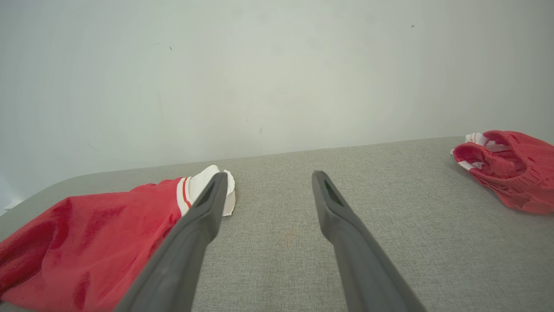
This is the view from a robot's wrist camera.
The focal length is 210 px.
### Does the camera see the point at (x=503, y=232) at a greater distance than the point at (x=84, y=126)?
No

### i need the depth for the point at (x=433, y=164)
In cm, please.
32.3

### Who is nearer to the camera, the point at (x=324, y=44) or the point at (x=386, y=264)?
point at (x=386, y=264)

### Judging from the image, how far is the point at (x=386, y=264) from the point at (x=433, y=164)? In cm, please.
33.4

